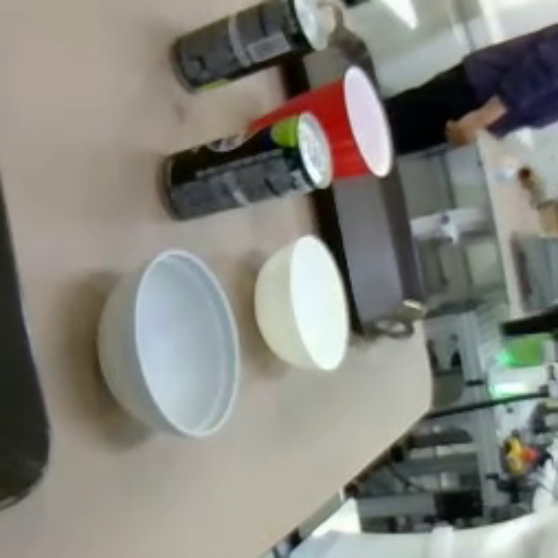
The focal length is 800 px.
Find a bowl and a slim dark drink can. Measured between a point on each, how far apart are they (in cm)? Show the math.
Bowl: pixel (168, 339), depth ≈ 51.8 cm
Slim dark drink can: pixel (282, 159), depth ≈ 51.3 cm
Difference across the image ≈ 14.0 cm
Depth difference = 51.8 − 51.3 = 0.5 cm
Distance = √(difference across the image² + depth difference²) = √(14.0² + 0.5²) = 14.0 cm
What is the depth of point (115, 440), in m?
0.477
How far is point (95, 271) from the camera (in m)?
0.488
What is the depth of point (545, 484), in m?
2.505
